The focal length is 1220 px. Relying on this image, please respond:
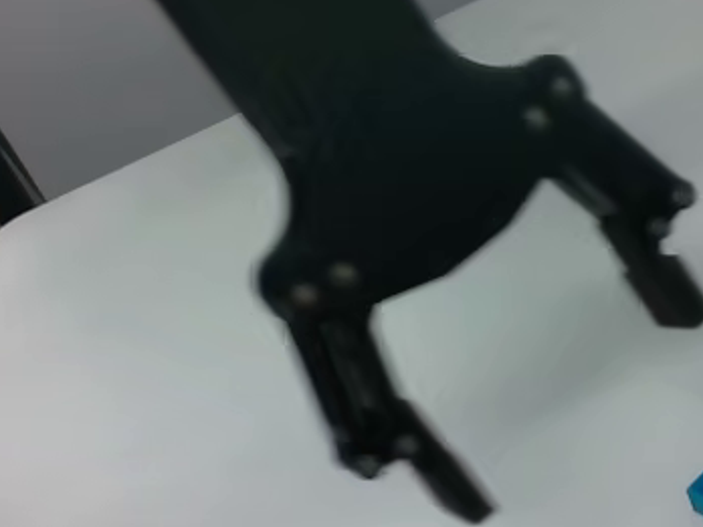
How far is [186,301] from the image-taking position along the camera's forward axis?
567mm

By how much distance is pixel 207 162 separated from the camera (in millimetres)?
678

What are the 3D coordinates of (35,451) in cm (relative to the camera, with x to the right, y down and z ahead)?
(-13.2, 7.9, 51.8)

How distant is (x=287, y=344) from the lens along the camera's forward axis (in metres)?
0.507

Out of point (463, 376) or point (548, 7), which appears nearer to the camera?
point (463, 376)

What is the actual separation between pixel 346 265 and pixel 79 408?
11.01 inches

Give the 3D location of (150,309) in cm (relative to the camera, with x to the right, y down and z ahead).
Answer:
(-9.3, 2.2, 57.3)

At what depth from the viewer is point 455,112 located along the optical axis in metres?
0.280

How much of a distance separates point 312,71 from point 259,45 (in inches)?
0.50

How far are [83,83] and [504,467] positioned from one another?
0.493 meters

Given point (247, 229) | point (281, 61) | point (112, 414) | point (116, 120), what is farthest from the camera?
point (116, 120)

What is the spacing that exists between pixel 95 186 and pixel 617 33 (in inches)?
11.91

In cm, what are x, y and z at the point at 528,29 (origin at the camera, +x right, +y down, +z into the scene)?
(9.4, -12.5, 65.3)

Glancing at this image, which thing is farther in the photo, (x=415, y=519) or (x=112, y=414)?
(x=112, y=414)

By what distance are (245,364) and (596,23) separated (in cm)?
26.5

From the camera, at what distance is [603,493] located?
0.377 metres

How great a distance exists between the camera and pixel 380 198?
0.920ft

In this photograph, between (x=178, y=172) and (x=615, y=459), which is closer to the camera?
(x=615, y=459)

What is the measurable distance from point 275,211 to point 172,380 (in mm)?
119

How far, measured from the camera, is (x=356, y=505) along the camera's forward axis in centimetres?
41.5

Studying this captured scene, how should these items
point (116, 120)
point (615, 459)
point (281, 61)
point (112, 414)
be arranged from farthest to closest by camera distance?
point (116, 120) → point (112, 414) → point (615, 459) → point (281, 61)

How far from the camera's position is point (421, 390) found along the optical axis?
17.70 inches

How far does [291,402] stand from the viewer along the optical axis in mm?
474
